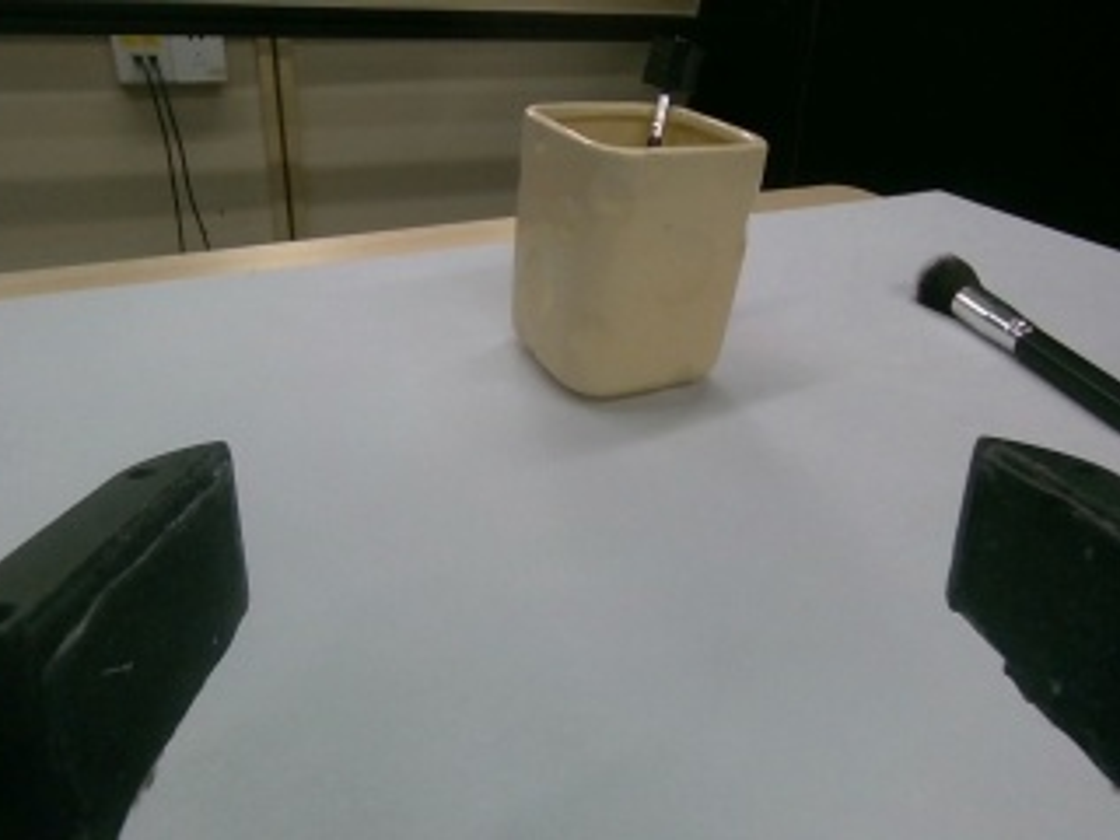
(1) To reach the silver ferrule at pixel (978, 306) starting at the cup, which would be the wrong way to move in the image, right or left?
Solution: left
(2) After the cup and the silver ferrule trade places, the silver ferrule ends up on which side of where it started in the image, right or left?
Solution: left
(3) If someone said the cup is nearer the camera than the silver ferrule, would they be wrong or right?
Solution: right
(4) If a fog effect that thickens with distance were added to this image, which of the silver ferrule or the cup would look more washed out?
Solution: the silver ferrule
